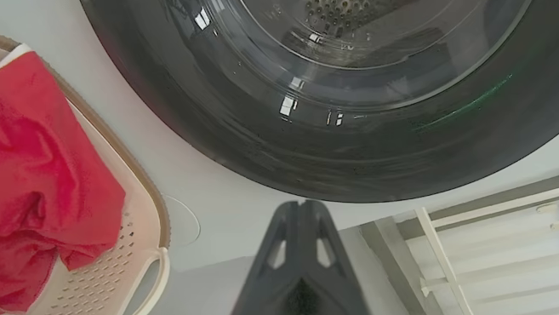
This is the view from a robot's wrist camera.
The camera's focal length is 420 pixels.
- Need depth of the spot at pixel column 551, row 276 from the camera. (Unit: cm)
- 175.0 cm
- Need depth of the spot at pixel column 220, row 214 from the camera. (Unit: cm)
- 54.2 cm
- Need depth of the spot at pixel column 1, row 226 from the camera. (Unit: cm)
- 41.3 cm
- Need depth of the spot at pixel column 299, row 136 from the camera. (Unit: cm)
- 47.4 cm
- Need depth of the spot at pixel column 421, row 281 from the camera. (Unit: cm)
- 181.9 cm
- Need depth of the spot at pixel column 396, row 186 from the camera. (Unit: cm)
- 45.4 cm
